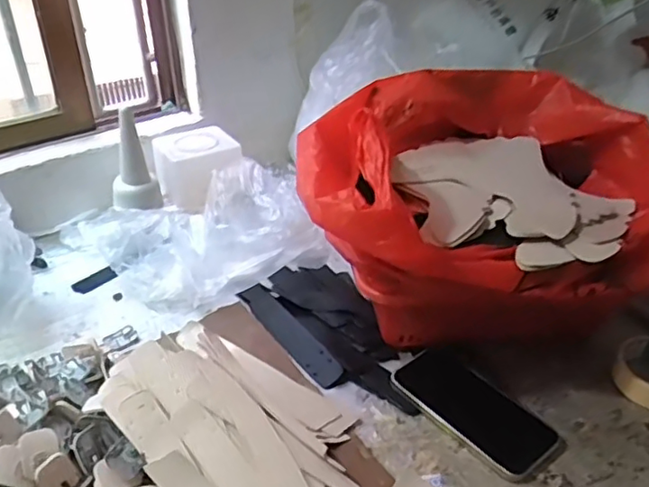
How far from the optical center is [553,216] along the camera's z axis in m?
0.62

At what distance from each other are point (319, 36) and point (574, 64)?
495 mm

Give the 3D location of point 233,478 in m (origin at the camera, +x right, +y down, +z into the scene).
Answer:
(-0.078, 0.199, 0.500)

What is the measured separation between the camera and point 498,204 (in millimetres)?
652

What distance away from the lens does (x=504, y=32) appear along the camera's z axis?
1.08 metres

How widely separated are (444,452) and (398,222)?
233mm

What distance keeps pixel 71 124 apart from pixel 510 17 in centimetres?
76.3

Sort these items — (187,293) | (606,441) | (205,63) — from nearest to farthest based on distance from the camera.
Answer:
(606,441) → (187,293) → (205,63)

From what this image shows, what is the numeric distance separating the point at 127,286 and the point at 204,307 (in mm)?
111

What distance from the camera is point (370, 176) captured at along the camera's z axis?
529mm

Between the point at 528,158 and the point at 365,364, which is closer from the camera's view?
the point at 365,364

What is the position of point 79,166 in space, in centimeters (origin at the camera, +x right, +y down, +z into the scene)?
(-37.0, -11.7, 89.1)

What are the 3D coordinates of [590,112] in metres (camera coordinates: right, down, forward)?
(0.296, -0.146, 0.706)

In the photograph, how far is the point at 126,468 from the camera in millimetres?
493

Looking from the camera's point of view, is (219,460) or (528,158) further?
(528,158)

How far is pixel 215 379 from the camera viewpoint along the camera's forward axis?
1.794 feet

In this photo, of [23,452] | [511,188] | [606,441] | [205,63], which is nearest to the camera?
[23,452]

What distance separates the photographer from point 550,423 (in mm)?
599

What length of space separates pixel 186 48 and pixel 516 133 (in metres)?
0.51

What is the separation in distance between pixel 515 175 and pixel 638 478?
321 millimetres

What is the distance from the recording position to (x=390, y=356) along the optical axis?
67.8 cm

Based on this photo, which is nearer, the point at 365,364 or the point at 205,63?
the point at 365,364

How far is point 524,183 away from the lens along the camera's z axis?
2.196 feet
